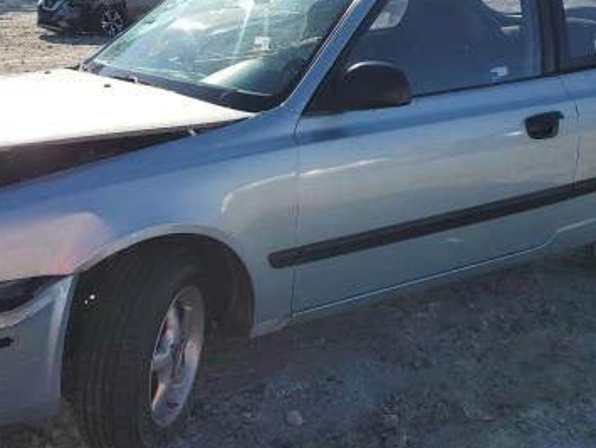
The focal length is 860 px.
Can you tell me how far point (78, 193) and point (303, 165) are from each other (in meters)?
0.84

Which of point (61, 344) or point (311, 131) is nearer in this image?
point (61, 344)

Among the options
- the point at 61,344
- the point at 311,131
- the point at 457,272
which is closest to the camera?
the point at 61,344

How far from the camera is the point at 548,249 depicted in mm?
4104

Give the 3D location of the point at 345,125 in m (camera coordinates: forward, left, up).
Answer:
(3.15, -0.17, 0.36)

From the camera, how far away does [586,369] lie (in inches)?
148

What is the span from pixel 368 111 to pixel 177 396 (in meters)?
1.25

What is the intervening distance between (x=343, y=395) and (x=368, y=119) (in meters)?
1.09

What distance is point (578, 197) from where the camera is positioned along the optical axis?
13.4 ft

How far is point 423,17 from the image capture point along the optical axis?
143 inches

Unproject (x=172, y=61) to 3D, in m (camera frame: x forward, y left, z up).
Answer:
(3.65, 0.54, 0.70)

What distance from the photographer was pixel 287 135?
9.86 ft

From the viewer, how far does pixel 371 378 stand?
3.59 m

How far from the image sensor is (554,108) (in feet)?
12.6

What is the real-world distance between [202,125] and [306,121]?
393 millimetres

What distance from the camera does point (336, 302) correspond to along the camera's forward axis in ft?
11.0

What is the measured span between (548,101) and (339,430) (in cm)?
172

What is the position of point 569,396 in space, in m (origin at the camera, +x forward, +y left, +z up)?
(3.53, -1.08, -0.69)

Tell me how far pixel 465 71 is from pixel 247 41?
93 centimetres

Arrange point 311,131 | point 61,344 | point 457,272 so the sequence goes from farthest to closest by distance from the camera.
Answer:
point 457,272
point 311,131
point 61,344

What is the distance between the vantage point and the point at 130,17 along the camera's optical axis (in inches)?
641

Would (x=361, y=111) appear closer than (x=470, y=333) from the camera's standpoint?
Yes
